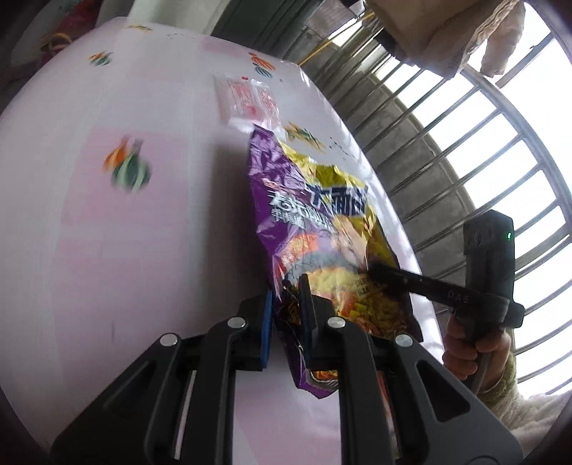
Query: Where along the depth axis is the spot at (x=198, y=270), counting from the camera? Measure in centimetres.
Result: 13
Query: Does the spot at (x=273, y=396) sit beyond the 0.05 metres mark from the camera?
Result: Yes.
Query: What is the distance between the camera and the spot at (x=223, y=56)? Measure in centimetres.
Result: 32
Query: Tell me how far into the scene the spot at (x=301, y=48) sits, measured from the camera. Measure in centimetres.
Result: 118
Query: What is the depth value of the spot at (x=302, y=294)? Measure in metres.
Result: 0.10
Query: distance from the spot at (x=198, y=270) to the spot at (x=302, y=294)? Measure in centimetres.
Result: 7
